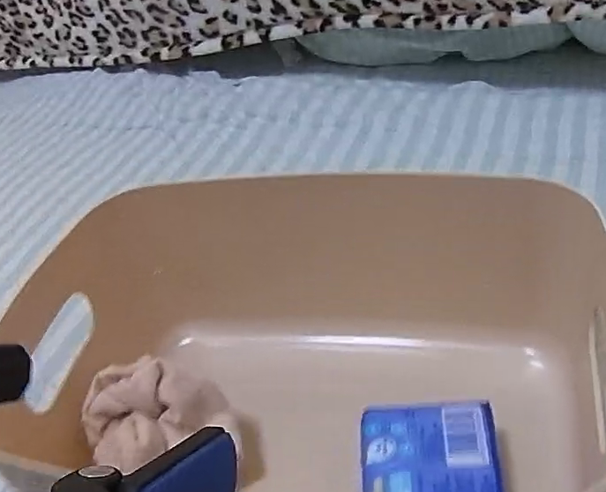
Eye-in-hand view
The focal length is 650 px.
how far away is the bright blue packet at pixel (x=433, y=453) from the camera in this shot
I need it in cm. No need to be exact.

30 centimeters

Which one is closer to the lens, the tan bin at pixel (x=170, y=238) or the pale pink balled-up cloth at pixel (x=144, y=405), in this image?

The pale pink balled-up cloth

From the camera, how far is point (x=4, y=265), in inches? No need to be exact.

21 inches

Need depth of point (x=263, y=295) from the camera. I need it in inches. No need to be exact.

17 inches

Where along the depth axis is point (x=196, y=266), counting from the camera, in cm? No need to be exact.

42 centimeters

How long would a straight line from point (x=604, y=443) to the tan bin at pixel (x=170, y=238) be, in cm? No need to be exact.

28 centimeters

